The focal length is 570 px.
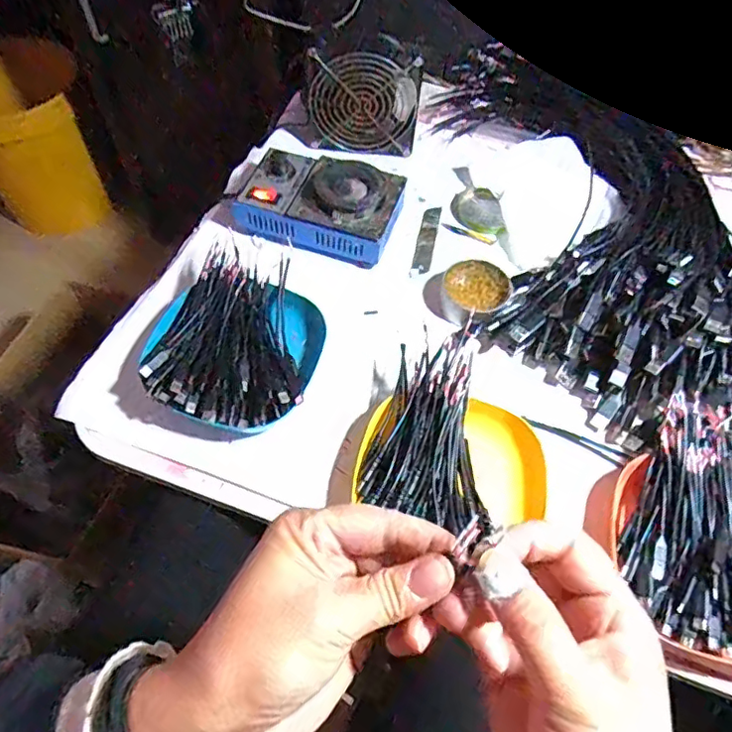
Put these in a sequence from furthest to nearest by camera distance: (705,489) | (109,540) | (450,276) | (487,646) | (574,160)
(109,540) > (574,160) > (450,276) > (705,489) > (487,646)

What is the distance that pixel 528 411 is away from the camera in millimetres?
501

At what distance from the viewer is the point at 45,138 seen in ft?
3.769

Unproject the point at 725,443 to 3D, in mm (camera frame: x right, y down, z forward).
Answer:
(269, 58, 427)

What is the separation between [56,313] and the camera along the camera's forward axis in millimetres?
935

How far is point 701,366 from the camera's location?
45.1 centimetres

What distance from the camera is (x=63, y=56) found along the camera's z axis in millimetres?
1022

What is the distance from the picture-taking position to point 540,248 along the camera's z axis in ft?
1.885

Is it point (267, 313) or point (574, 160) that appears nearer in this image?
point (267, 313)

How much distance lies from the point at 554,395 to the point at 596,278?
10.9 centimetres

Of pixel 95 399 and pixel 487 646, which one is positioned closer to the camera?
pixel 487 646

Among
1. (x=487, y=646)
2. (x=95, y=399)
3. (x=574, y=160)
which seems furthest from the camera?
(x=574, y=160)

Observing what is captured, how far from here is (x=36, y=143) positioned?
1151 millimetres

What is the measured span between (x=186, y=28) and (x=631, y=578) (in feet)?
2.773

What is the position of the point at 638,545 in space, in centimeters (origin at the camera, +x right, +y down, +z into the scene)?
(19.1, 12.5, 40.0)

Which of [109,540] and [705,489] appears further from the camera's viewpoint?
[109,540]

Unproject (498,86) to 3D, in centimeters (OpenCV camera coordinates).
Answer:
(15.0, -31.7, 65.0)

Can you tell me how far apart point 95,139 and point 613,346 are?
44.72 inches

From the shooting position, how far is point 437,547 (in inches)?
9.47

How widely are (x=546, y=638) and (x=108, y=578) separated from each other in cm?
66.3

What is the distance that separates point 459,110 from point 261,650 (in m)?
0.619

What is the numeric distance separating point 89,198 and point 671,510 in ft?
4.589

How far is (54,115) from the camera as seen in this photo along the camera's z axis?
109.9 centimetres
